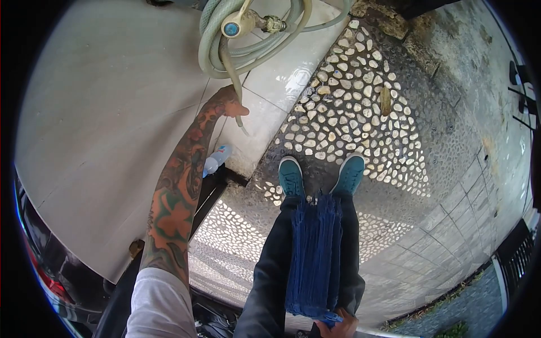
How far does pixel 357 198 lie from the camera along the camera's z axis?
77.0cm

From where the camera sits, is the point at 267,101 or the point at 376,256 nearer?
the point at 267,101

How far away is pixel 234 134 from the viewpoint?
75.6 cm

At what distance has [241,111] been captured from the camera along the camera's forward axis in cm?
40.5

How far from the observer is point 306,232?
1.623 ft

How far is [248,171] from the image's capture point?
2.824ft

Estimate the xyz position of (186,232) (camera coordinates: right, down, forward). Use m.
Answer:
(-0.146, 0.099, 0.227)

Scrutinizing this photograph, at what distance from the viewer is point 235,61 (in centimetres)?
31.0

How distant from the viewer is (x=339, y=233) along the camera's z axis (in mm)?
454

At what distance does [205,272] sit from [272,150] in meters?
1.664

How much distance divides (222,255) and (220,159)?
3.110 ft

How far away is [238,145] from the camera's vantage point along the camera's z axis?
0.788 metres

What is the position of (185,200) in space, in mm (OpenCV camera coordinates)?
(-150, 51, 242)

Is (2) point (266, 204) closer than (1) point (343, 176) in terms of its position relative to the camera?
No

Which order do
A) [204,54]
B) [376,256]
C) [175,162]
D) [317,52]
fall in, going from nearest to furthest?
[204,54] < [175,162] < [317,52] < [376,256]

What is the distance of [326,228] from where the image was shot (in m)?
0.455

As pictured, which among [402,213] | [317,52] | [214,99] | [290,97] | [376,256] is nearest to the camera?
[214,99]

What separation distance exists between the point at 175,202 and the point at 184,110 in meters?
0.260

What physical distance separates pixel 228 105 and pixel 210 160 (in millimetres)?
385

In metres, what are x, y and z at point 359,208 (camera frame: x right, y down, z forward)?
(0.401, 0.198, 0.796)

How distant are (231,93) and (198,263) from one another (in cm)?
176.6

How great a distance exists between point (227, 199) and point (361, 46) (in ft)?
3.152
